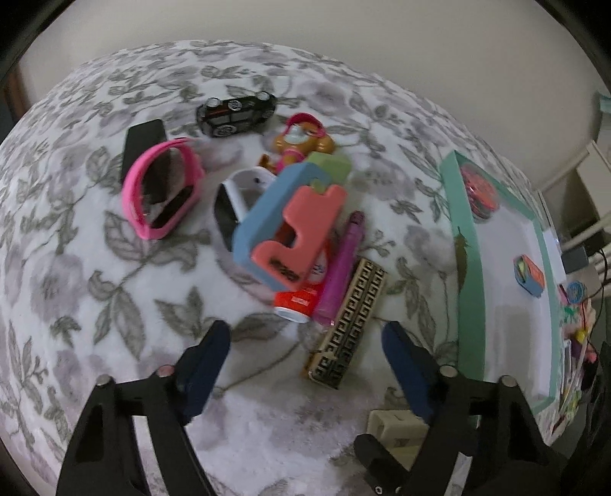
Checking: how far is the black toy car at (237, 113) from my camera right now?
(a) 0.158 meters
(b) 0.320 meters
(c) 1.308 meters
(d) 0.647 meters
(a)
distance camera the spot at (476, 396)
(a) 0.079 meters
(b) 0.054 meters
(b)
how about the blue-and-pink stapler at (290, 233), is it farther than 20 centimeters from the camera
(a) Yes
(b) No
(b)
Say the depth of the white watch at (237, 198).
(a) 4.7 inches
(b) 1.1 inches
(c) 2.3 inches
(a)
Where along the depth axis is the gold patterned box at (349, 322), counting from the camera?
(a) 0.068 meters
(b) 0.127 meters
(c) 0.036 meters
(b)
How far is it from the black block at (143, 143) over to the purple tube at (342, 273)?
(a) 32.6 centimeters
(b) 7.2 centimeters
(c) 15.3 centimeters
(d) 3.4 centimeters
(c)
